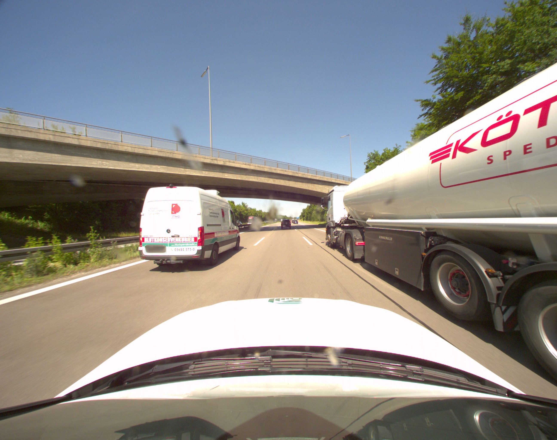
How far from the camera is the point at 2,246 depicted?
6148 mm

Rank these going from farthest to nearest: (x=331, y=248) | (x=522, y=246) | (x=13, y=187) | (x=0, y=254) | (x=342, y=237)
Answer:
1. (x=13, y=187)
2. (x=331, y=248)
3. (x=342, y=237)
4. (x=0, y=254)
5. (x=522, y=246)

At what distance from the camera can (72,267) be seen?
6838 mm

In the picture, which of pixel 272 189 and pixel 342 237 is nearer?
pixel 342 237

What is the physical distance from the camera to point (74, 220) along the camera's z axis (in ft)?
97.7

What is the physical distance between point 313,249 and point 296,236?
828 cm

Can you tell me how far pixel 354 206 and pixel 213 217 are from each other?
5.36 metres

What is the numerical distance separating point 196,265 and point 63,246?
204 inches

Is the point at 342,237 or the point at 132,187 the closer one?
the point at 342,237

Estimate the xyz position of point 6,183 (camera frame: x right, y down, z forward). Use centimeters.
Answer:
(-2583, -328, 1954)

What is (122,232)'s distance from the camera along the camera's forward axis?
3662cm

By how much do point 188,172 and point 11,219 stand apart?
2391cm

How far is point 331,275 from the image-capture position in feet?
18.8

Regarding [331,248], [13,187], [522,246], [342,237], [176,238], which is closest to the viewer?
[522,246]

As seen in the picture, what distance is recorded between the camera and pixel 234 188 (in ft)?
114

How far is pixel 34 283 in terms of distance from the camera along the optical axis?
5244mm

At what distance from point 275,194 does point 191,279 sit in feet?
117

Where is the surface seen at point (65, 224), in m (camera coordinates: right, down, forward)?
(-30.08, 0.76, 28.91)

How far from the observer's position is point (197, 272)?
5.79 metres

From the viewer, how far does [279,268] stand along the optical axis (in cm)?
654

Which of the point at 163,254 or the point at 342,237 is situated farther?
the point at 342,237

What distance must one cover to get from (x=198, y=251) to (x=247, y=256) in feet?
10.0

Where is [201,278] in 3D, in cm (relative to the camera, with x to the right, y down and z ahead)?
(-214, 157, 555)
